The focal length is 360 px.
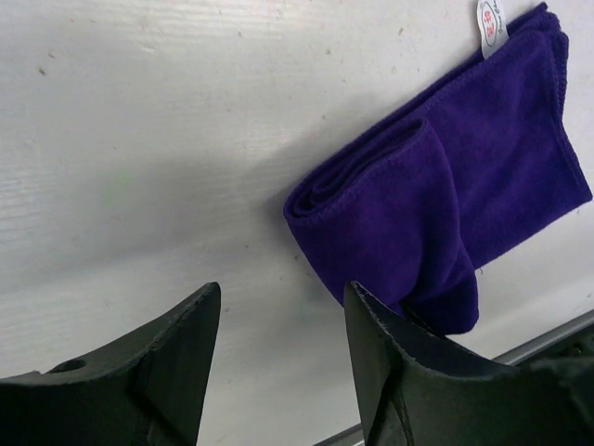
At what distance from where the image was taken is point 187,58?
0.480 ft

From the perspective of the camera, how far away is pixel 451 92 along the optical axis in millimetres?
202

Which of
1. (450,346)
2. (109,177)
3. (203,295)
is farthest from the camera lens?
(109,177)

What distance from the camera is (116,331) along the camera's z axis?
178 mm

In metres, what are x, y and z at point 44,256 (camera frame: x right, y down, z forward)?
(-0.109, 0.013, 0.151)

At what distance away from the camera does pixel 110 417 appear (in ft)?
0.197

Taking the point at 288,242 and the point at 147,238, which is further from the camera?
the point at 288,242

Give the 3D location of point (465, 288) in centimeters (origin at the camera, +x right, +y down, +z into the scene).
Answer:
(10.8, 4.1, 23.9)

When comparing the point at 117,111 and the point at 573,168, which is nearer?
the point at 117,111

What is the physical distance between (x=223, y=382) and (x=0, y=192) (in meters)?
0.156

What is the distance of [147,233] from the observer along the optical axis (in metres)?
0.167

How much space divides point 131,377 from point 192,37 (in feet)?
0.426

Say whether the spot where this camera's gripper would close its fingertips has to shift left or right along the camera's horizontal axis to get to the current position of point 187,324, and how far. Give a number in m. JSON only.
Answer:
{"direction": "left", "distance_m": 0.024}

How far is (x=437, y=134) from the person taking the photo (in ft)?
0.675

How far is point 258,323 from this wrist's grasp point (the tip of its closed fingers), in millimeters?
81

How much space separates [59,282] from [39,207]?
35 millimetres

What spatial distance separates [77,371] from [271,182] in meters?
0.132

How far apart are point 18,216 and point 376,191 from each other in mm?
155

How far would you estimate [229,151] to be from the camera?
169 mm

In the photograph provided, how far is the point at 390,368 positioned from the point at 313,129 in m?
0.133

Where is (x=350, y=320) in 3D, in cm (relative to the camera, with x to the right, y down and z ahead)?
(1.7, 3.4, 13.3)

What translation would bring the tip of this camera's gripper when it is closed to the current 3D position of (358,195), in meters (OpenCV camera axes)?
(0.035, -0.039, 0.029)

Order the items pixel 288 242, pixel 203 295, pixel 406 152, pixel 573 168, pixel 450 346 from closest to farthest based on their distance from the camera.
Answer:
pixel 450 346, pixel 203 295, pixel 406 152, pixel 288 242, pixel 573 168

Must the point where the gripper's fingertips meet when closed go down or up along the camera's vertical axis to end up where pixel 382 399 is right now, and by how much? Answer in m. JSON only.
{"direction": "down", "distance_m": 0.017}

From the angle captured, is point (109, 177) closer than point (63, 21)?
No

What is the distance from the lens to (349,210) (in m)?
0.177

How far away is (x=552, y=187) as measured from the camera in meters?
0.260
